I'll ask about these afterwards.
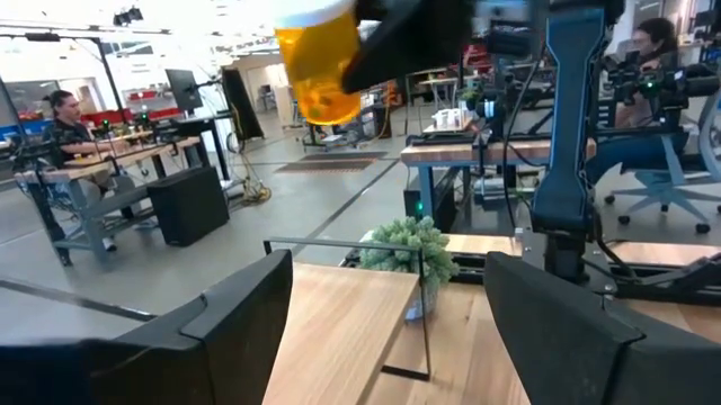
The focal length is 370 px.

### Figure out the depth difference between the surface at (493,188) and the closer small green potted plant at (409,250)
2.18 m

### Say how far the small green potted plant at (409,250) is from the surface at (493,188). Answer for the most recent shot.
2.36 m

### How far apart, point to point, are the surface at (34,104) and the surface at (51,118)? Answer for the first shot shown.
0.94 m

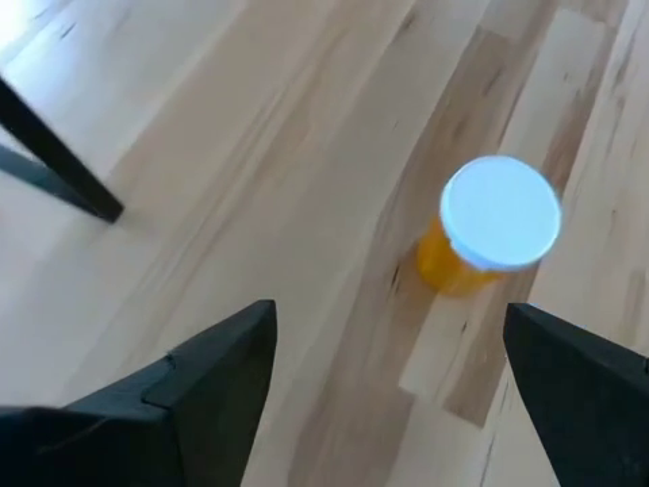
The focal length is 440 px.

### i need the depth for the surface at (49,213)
0.23 m

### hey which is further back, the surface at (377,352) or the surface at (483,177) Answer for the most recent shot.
the surface at (377,352)

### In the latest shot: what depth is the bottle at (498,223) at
0.16 m

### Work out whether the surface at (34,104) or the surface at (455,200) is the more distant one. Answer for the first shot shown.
the surface at (34,104)

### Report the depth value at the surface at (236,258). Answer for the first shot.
2.80 m

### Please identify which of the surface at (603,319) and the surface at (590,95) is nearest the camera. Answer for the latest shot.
the surface at (603,319)

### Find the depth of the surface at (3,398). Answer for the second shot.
0.20 m

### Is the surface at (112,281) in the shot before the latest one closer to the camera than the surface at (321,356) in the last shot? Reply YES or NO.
NO

